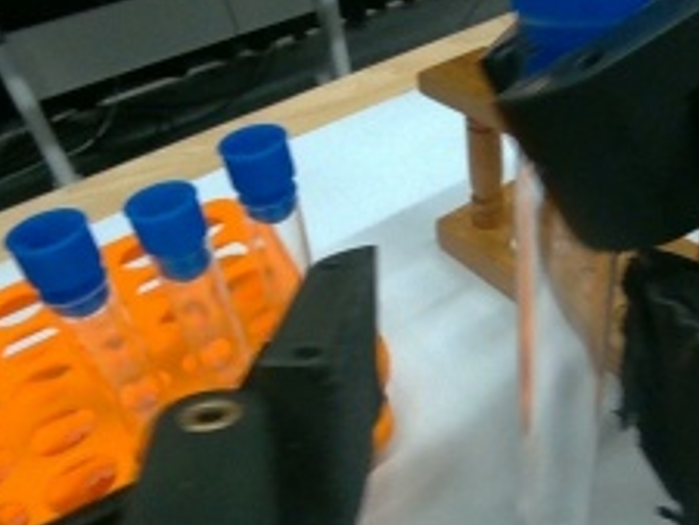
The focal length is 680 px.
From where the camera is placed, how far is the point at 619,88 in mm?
65

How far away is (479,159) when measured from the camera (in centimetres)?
27.1

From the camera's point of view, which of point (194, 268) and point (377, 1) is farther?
point (377, 1)

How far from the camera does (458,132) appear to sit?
0.40 metres

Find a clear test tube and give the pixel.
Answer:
(554,417)

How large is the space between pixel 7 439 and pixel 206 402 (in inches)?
6.09

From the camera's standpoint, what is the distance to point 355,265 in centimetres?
9.8

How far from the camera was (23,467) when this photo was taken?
0.19 m

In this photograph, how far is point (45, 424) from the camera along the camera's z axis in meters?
0.20

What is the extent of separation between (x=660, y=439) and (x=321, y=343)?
45 millimetres

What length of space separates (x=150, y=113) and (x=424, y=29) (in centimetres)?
92.4

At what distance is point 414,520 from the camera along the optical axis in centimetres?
20.7

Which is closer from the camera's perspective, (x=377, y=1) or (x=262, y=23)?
(x=262, y=23)

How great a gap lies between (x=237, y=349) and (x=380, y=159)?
0.22 metres

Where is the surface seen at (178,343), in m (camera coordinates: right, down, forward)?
(-0.053, 0.026, 0.220)

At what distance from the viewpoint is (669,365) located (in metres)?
0.08

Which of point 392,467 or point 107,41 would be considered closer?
point 392,467

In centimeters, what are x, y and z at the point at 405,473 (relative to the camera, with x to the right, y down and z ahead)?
(1.9, 7.0, 22.1)
